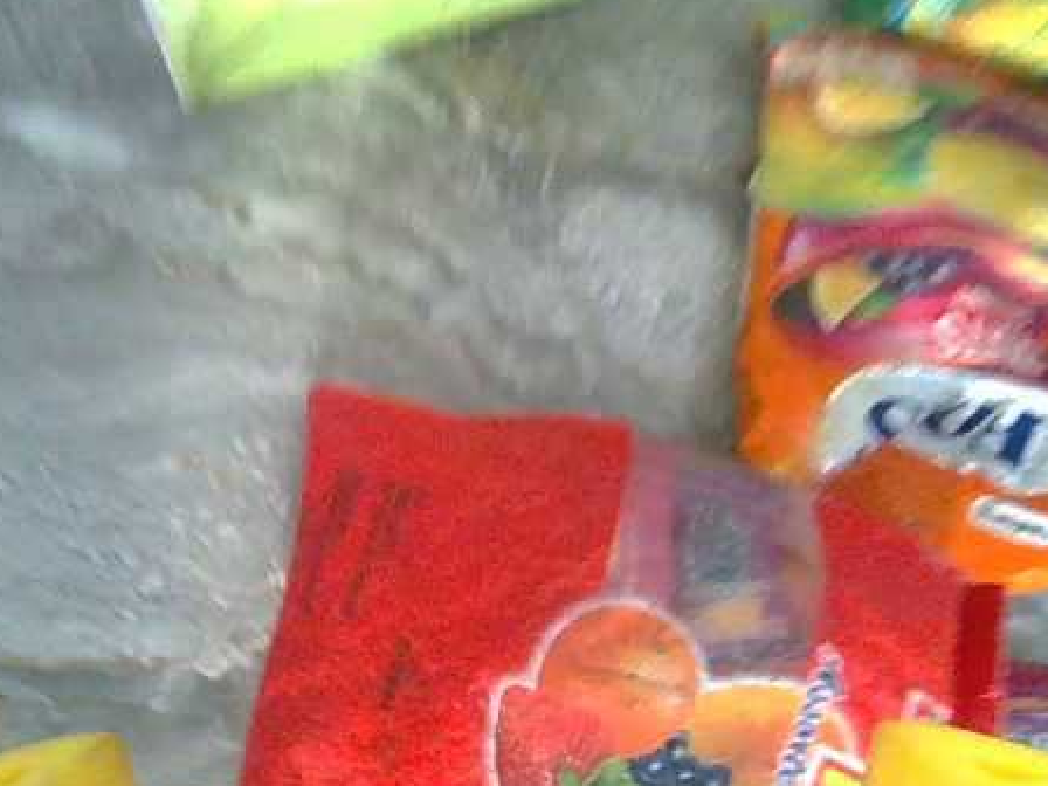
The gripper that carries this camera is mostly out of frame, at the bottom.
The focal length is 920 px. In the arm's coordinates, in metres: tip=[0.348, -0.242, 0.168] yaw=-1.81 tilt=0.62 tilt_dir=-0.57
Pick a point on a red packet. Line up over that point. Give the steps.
Red packet: pixel (588, 667)
Going straight down, the gripper lands at: (387, 665)
Offset right in the image ≈ 0.041 m
Offset up in the image ≈ -0.001 m
Image right, in the arm's axes = (cos(yaw), sin(yaw)) = (cos(-1.81), sin(-1.81)) = (-0.237, -0.972)
Image up, in the arm's axes = (-sin(yaw), cos(yaw)) = (0.972, -0.237)
Move = offset right × image right + offset up × image up = 0.041 × (-0.237, -0.972) + (-0.001) × (0.972, -0.237) = (-0.011, -0.040) m
New position = tip + move = (0.348, -0.242) + (-0.011, -0.040) = (0.337, -0.282) m
Distance to move = √((-0.011)² + (-0.040)²) = 0.041 m
Lined up already (within 0.02 m)? 0.041 ≥ 0.02, so no
